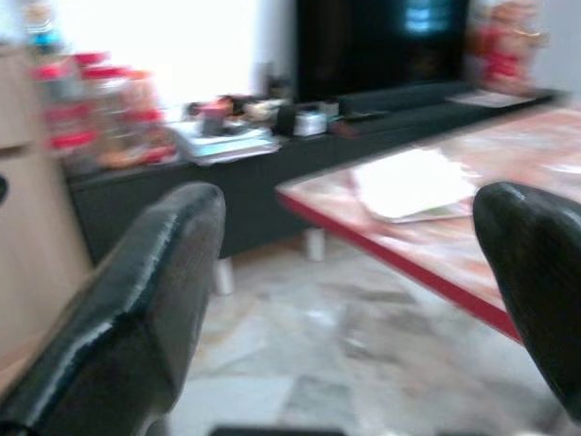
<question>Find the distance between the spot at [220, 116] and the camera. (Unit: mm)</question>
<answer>1064 mm</answer>
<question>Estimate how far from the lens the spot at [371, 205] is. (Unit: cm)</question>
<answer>37.4 cm</answer>
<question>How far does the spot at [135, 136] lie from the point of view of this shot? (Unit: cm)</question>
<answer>101.2 cm</answer>
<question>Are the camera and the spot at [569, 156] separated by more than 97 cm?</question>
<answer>no</answer>
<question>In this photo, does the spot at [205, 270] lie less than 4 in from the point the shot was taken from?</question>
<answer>yes</answer>
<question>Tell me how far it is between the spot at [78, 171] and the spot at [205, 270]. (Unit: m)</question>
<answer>0.979 m</answer>
